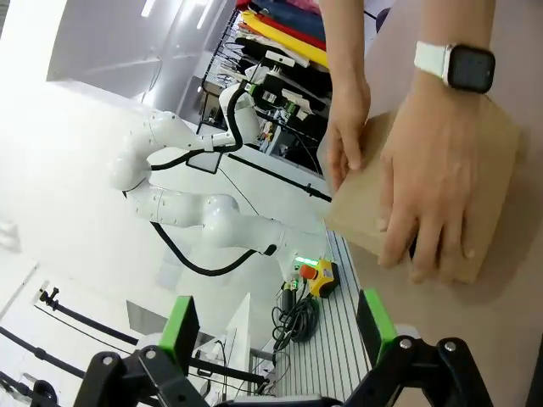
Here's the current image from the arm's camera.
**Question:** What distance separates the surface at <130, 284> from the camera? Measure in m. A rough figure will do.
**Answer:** 2.4 m.

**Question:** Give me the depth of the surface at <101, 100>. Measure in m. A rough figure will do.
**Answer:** 1.7 m.

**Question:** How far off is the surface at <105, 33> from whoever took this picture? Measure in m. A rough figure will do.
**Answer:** 2.1 m.

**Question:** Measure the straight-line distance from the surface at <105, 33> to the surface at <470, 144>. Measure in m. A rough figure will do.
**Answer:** 2.9 m.

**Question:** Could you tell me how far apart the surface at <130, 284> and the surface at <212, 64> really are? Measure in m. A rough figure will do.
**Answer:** 1.9 m.

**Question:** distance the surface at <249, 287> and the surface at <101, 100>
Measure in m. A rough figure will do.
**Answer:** 1.7 m.

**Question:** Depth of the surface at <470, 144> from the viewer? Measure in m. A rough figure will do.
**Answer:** 0.2 m.

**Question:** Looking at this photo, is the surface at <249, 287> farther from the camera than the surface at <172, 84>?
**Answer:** Nope.

